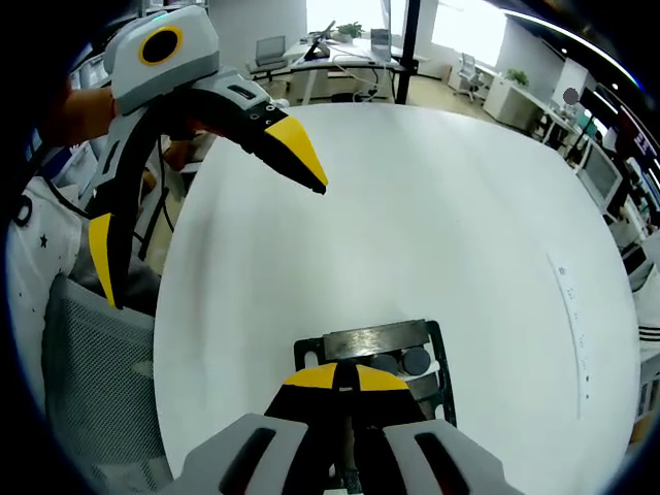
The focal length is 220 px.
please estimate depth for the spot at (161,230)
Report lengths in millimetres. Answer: 1168 millimetres
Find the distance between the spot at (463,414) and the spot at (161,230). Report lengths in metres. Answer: 1.773 metres
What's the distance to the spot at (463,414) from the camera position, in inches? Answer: 6.0 inches
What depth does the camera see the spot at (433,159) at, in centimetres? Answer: 32.3 centimetres
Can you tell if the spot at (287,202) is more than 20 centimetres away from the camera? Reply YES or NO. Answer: YES
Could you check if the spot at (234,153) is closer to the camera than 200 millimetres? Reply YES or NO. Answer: NO
